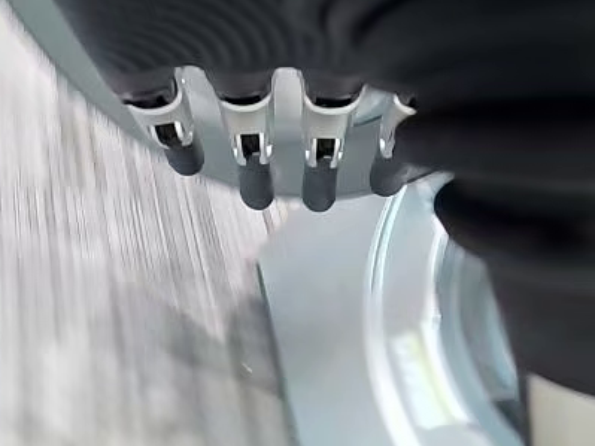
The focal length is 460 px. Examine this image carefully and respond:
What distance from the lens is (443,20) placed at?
58mm

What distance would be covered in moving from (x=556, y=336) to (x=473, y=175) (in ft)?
0.104

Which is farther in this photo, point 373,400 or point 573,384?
point 373,400

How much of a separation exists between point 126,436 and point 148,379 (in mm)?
62

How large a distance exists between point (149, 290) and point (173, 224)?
4.52 inches

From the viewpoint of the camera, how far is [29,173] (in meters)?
0.562

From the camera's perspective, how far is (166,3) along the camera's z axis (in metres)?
0.072

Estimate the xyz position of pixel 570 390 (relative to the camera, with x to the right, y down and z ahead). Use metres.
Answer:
(0.050, 0.031, 0.083)

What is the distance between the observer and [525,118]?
2.37 inches

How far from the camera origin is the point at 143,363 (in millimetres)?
498

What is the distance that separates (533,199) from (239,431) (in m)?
0.516

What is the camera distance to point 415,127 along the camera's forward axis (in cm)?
7.1

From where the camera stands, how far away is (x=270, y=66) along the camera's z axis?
0.082m

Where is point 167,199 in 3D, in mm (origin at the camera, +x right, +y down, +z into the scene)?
(-183, -33, 662)

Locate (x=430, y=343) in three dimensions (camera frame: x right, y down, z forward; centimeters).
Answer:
(13.0, 11.9, 44.6)

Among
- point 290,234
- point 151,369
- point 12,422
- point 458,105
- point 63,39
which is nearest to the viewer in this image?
point 458,105

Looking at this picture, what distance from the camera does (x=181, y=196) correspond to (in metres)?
0.679

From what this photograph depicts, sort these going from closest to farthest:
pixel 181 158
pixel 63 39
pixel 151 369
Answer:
1. pixel 181 158
2. pixel 63 39
3. pixel 151 369

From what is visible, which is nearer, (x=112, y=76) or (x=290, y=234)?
(x=112, y=76)

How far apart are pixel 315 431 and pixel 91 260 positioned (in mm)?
331

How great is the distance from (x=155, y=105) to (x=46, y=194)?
50.6 centimetres

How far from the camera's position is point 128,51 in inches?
3.32

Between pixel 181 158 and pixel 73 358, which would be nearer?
pixel 181 158
